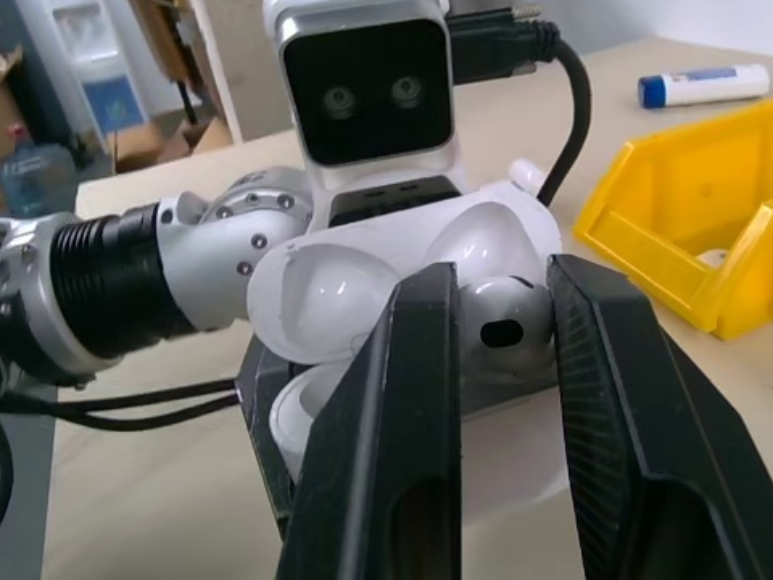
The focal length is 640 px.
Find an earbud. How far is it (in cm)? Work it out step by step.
Position in the image: (511, 323)
Endpoints: (506, 276), (506, 372)
Size in pixels = 372 - 276 = 96 px
Physical size ~ 1.5 cm
Depth = focal length * physical size / size in pixels = 640 * 1.5 / 96 = 10.0 cm
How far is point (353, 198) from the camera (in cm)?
17.2
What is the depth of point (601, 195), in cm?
38.0
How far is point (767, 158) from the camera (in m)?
0.426
